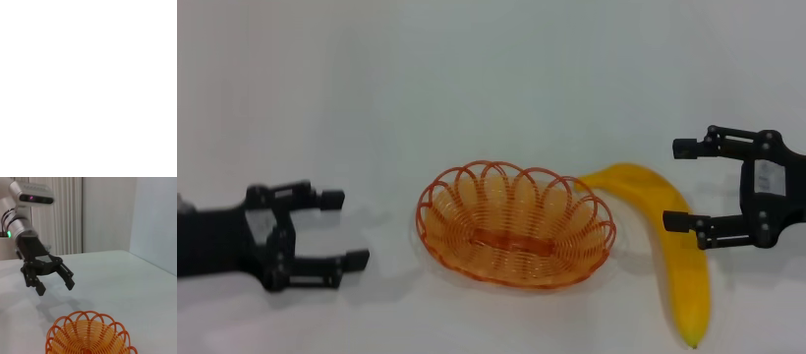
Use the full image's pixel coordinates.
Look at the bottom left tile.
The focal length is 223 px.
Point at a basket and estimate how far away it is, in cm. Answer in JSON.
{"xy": [90, 336], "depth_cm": 38.4}
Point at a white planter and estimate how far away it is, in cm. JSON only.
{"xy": [2, 245], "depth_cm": 238.7}
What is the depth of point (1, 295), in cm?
57.7
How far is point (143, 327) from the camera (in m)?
0.441
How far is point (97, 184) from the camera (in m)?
1.254
